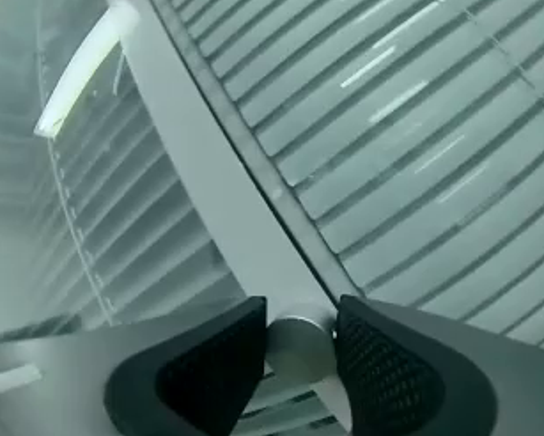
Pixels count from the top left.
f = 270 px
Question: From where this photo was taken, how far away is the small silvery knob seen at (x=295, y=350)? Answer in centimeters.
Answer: The distance from the camera to the small silvery knob seen at (x=295, y=350) is 12.0 cm.

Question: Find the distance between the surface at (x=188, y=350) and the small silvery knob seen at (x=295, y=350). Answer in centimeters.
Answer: Taking depth into account, the surface at (x=188, y=350) and the small silvery knob seen at (x=295, y=350) are 5.9 cm apart.

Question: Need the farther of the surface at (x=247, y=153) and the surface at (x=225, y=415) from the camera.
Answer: Of the surface at (x=247, y=153) and the surface at (x=225, y=415), the one with the larger depth is the surface at (x=247, y=153).

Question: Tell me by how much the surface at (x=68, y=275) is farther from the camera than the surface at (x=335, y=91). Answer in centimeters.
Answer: Compared with the surface at (x=335, y=91), the surface at (x=68, y=275) is farther from the lens by 10.9 cm.

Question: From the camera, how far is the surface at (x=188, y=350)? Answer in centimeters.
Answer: The camera depth at the surface at (x=188, y=350) is 7.6 cm.

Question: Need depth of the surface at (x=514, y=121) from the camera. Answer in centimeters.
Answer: The photo places the surface at (x=514, y=121) at a depth of 9.5 cm.

